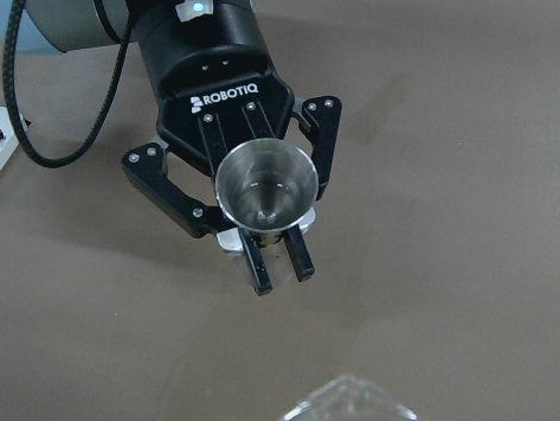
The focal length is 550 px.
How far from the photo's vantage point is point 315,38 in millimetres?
644

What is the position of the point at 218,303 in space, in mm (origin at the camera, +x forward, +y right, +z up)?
(441, -49, -74)

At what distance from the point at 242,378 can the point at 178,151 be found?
18.4cm

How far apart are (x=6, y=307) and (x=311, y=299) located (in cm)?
24.2

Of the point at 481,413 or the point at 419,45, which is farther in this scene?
the point at 419,45

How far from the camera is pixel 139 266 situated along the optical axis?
461mm

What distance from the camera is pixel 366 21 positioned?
664mm

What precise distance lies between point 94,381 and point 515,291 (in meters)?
0.337

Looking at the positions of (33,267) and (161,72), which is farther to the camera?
(33,267)

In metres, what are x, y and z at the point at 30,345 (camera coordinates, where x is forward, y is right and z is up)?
(0.421, -0.189, -0.102)

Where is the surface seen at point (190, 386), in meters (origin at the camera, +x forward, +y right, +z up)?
(0.403, -0.065, -0.128)

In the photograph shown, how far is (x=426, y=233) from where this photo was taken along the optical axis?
481mm

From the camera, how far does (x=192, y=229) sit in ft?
1.004

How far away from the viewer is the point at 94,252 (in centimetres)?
47.0

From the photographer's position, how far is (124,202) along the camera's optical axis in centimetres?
50.0

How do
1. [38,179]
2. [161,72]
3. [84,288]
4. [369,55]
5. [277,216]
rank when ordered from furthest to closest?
[369,55] → [38,179] → [84,288] → [161,72] → [277,216]

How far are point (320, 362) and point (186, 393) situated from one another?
0.100 metres

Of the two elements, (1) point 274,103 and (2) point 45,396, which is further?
(2) point 45,396

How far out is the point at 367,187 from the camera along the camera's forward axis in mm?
511

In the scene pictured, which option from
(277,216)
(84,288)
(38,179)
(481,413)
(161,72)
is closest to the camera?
(277,216)

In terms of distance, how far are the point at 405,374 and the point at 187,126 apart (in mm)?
243

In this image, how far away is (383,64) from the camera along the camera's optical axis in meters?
0.615

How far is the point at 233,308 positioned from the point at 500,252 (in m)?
0.234
